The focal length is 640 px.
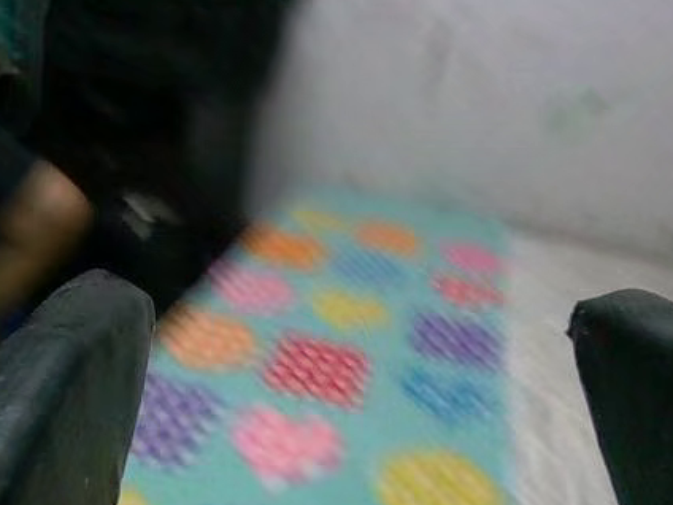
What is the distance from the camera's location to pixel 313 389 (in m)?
0.776

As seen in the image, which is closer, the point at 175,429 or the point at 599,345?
the point at 599,345

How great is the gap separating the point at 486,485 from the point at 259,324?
375 mm

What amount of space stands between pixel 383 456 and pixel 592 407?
61.6cm

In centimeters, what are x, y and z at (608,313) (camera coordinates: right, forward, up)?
(4.0, 9.5, -0.9)

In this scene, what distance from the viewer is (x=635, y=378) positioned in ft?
0.279

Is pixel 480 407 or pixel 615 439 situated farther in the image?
pixel 480 407

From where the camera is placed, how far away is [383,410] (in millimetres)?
758

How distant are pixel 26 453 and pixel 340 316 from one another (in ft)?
2.940

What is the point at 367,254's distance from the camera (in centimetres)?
117.0

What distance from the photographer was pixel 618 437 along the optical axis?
0.295 ft

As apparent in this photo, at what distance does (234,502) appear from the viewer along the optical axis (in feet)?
1.941

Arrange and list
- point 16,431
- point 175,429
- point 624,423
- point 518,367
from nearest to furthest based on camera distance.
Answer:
point 16,431 < point 624,423 < point 175,429 < point 518,367

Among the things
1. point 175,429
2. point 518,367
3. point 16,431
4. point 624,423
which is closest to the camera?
point 16,431

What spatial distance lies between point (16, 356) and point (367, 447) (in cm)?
66.1

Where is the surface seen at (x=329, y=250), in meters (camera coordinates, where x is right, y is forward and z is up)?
(-0.014, 1.158, 0.004)

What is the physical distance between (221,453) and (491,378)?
38.8 centimetres

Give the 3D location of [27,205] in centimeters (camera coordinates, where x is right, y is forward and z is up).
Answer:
(-46.9, 96.2, 7.1)

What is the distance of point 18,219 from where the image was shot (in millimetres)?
962

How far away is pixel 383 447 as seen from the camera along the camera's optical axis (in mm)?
697

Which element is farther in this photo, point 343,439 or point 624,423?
point 343,439

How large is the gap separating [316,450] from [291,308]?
0.995ft

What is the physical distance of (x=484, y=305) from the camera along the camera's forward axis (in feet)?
3.461
